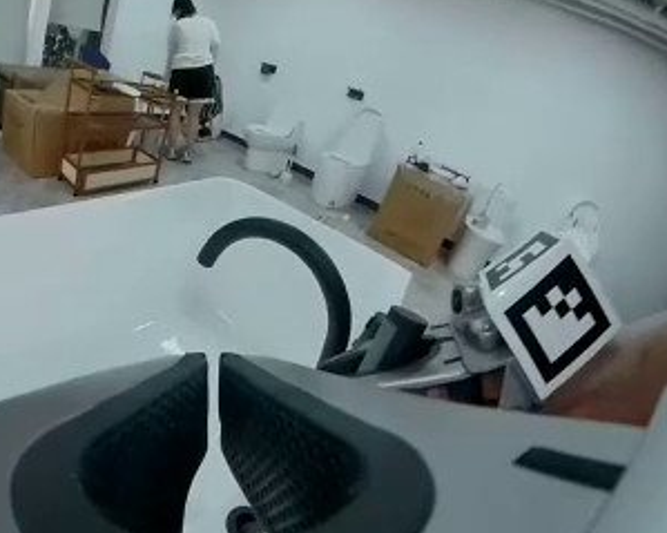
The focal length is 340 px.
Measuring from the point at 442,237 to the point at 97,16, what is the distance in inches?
160.31

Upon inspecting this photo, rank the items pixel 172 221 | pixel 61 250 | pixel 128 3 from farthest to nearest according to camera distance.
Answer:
pixel 128 3 > pixel 172 221 > pixel 61 250

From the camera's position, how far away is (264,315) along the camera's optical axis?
1162 mm

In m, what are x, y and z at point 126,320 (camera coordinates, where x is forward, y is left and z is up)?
(0.935, 0.626, -0.198)

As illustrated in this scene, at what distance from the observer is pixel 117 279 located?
850 mm

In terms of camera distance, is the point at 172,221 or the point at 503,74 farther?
the point at 503,74

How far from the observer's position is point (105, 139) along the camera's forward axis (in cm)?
185.4

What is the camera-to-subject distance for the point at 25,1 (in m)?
1.557

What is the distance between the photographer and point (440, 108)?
10.569 feet

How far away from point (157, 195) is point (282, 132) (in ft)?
8.978

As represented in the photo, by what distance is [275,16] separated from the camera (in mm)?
3303

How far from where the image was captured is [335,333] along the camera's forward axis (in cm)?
37.9

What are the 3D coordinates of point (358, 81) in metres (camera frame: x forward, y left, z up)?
(3.353, -0.362, 1.923)

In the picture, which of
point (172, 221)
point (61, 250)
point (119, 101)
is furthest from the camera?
point (119, 101)

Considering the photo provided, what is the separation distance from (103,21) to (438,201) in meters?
3.842

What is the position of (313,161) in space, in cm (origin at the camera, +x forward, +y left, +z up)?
(381.2, 19.1, 119.0)

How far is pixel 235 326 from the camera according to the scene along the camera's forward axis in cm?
120.5

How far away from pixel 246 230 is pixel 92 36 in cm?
391.5

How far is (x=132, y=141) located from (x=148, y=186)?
1.321 feet

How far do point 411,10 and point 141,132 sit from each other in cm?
293.1

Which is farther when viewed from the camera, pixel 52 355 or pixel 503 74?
pixel 503 74

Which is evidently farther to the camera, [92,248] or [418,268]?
[418,268]

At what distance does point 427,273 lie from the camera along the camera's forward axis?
2893mm
